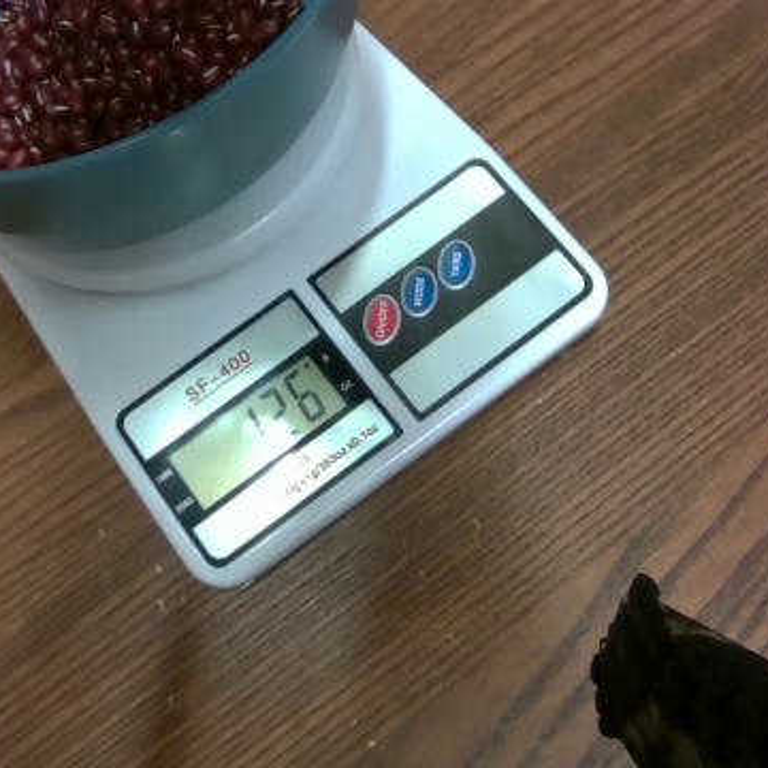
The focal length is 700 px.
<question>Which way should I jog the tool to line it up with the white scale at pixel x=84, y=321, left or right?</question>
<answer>Confirmed: left.</answer>
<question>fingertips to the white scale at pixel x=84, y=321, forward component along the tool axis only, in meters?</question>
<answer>Still 0.137 m.</answer>
